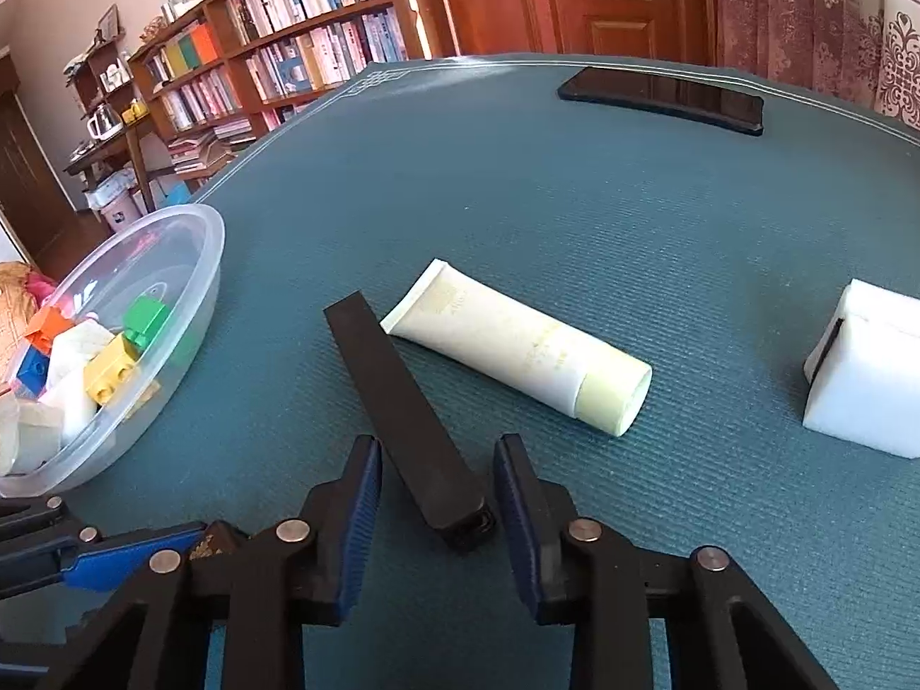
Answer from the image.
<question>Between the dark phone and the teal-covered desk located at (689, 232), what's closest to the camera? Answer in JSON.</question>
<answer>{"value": "teal-covered desk"}</answer>
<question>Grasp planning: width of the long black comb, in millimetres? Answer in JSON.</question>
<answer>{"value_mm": 17}</answer>
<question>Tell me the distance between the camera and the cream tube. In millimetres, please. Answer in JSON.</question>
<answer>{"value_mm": 131}</answer>
